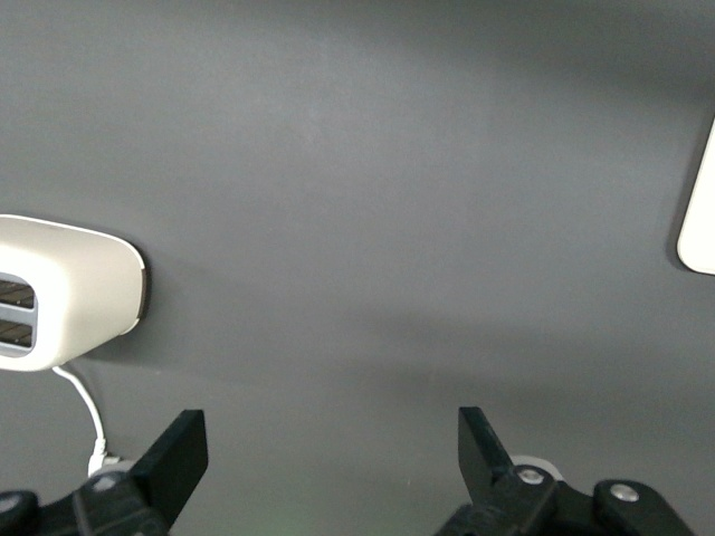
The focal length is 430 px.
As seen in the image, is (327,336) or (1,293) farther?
(327,336)

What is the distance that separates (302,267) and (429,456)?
0.322 m

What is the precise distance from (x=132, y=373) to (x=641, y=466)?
0.728 meters

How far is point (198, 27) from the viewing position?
1.723ft

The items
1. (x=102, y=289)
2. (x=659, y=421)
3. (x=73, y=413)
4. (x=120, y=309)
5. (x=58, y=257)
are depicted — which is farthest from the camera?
(x=73, y=413)

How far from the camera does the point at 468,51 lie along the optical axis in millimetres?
516

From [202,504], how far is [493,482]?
0.663 meters

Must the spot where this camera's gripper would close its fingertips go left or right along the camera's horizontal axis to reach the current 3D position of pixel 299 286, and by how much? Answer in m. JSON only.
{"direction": "left", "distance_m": 0.071}

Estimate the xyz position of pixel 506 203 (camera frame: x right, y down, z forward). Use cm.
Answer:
(18.4, -8.7, 54.6)

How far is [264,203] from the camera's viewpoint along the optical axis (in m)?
0.560

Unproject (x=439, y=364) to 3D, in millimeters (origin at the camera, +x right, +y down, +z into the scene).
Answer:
(107, 125, 588)

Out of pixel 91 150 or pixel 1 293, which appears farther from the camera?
pixel 91 150

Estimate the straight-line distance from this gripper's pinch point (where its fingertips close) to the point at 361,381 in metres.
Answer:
0.442

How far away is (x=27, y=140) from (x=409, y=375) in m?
0.591

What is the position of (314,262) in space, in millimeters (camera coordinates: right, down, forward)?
(-61, -13, 571)

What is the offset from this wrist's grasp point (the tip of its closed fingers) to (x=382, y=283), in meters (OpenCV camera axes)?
(0.039, -0.049, 0.407)

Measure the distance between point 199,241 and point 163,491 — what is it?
49.0 centimetres

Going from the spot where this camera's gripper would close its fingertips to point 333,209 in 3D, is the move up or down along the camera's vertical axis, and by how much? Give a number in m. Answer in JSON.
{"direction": "up", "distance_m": 0.144}

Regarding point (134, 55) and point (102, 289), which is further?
point (134, 55)

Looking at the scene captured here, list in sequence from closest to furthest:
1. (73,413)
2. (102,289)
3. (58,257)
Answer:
(58,257) < (102,289) < (73,413)

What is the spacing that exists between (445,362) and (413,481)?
18.7 cm

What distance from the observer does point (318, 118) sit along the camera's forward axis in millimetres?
538

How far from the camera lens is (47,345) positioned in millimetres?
434

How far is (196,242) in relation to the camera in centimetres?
57.3

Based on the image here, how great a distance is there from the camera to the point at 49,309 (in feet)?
1.392

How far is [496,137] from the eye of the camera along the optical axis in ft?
1.746

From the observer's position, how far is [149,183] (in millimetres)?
561
